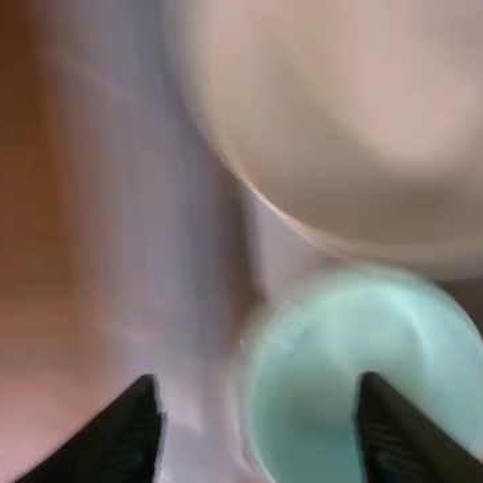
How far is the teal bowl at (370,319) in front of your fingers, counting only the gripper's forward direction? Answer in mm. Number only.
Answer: 108
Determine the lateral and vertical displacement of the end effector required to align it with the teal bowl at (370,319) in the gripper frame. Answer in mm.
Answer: 55 to the right, 58 down
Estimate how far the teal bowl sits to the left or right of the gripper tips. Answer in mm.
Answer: 55 to the right
